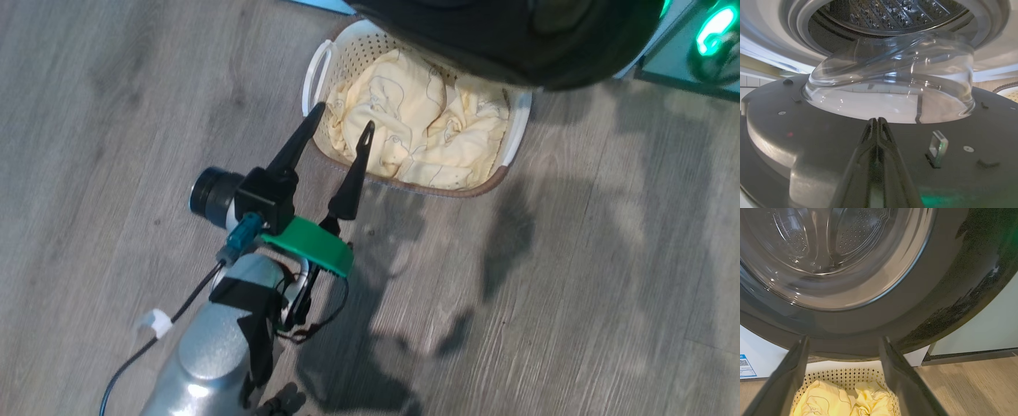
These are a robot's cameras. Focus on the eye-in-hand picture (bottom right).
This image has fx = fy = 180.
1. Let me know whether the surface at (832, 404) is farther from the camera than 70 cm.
no
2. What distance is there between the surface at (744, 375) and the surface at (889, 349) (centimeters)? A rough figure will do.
about 59 cm
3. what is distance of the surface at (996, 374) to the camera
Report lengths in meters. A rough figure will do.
about 0.68 m
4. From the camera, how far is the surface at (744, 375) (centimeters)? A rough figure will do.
about 47 cm
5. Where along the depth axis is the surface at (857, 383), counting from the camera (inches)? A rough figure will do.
about 19 in
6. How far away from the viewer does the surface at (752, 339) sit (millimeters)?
about 390 mm
